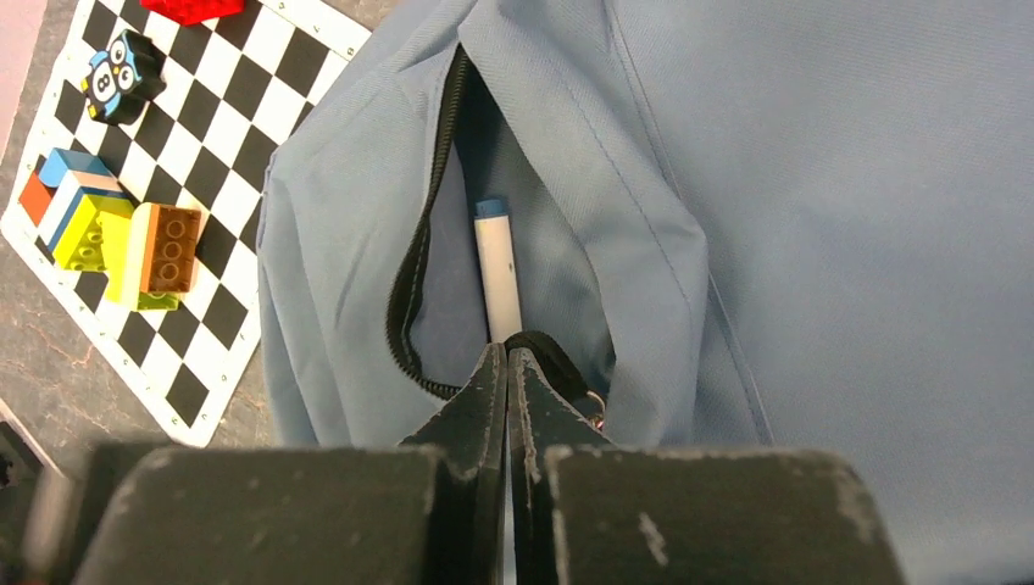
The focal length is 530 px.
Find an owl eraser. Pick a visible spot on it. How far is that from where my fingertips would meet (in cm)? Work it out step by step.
Where the fingertips would meet: pixel (508, 353), depth ~ 15.0 cm
Owl eraser: pixel (123, 84), depth ~ 39.9 cm
Forward = object depth - fingertip depth = 39.9 - 15.0 = 24.9 cm
Right of the fingertips ~ -29.7 cm
Down from the fingertips ~ -17.7 cm
Straight-line distance = sqrt(forward**2 + right**2 + down**2) = sqrt(24.9**2 + (-29.7)**2 + (-17.7)**2) = 42.6 cm
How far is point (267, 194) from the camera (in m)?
0.292
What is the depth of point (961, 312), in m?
0.155
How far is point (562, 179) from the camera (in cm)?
17.2
